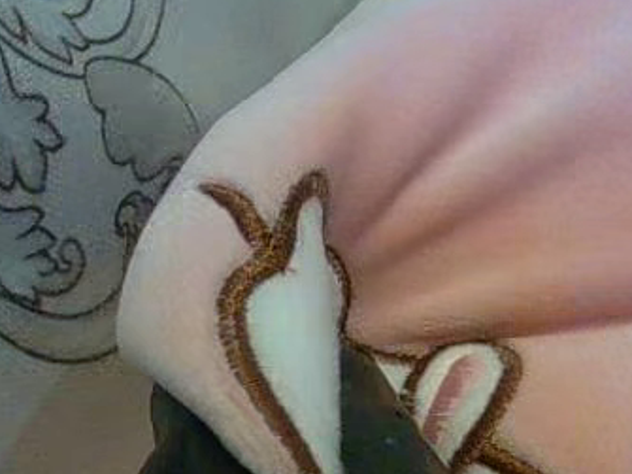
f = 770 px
For this image, determine the depth of the pink plush seen at (589,163). Use a full sentence. The distance from the camera to the pink plush seen at (589,163) is 10.1 cm.
For this image, determine the depth of point (498,386). Use a full sentence. The distance from the camera to point (498,386) is 9.8 cm.
For this image, determine the depth of point (546,97). Use a full sentence. The distance from the camera to point (546,97) is 10.2 cm.
For this image, determine the depth of point (10,429). Use a full sentence. The distance from the camera to point (10,429) is 12.3 cm.
For this image, determine the depth of point (576,197). Use a full sentence. The distance from the camera to point (576,197) is 10.1 cm.
